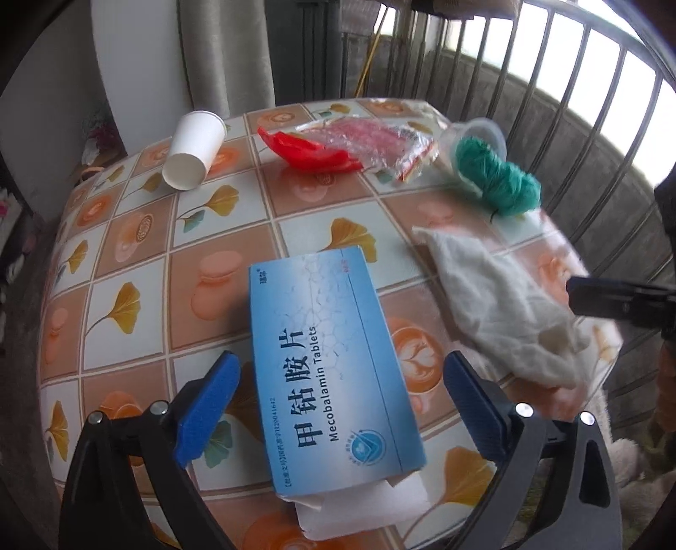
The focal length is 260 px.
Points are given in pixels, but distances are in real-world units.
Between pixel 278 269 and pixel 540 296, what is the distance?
0.664 ft

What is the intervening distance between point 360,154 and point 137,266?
0.803ft

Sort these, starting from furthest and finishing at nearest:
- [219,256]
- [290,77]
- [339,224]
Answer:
1. [290,77]
2. [339,224]
3. [219,256]

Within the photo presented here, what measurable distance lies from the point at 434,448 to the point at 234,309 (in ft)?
0.503

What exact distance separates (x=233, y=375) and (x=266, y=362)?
0.018m

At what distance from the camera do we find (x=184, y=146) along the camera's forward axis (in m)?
0.199

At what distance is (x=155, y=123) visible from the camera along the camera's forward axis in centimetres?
56.0

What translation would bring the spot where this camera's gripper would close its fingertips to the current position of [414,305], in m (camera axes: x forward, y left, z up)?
(0.041, -0.052, 0.021)

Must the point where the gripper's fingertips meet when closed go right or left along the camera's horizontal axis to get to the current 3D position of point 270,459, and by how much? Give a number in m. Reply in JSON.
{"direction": "left", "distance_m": 0.029}

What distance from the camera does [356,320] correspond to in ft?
0.426

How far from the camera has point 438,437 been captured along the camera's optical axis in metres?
0.123

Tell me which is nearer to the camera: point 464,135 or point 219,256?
point 219,256

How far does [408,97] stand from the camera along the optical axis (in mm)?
1191

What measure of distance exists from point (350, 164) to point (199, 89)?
26.73 inches

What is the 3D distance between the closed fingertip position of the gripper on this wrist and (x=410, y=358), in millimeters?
50

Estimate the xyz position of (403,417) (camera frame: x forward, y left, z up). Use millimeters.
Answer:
(103, -29, -59)

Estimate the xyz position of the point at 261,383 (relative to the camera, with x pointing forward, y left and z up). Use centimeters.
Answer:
(11.0, 3.6, -4.5)

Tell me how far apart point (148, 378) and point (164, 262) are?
0.098 m

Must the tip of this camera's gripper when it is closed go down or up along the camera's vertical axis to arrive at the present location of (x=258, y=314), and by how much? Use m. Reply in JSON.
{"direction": "up", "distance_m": 0.020}

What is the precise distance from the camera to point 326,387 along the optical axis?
111 millimetres

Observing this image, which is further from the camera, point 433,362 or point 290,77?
point 290,77

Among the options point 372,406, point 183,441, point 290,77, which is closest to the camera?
point 183,441

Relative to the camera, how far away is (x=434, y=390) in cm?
13.9

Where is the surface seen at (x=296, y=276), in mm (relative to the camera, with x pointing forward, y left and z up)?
(143, 23, 5)

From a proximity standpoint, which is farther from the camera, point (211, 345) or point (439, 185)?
point (439, 185)

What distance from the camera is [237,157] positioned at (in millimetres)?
271

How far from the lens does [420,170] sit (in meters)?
0.245
